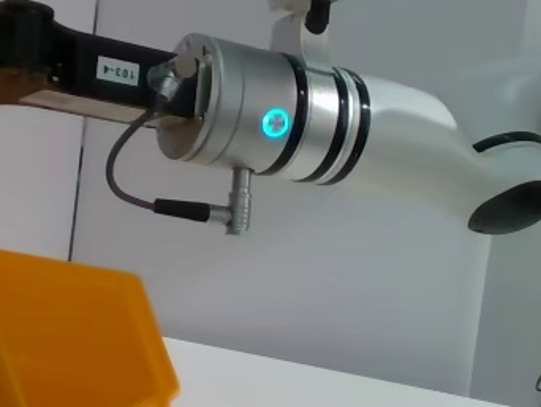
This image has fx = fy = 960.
* **the spot at pixel (408, 239) vs the spot at pixel (35, 341) nearer:** spot at pixel (35, 341)
* **the spot at pixel (204, 277) z distance from camera (centimeters):** 92.4
* **camera range to the spot at pixel (285, 192) (centimeters):** 90.3
* **deeper object, the spot at pixel (274, 214) vs the spot at pixel (71, 271):** spot at pixel (274, 214)
* **camera-to-spot at pixel (423, 271) distance (centimeters):** 88.9
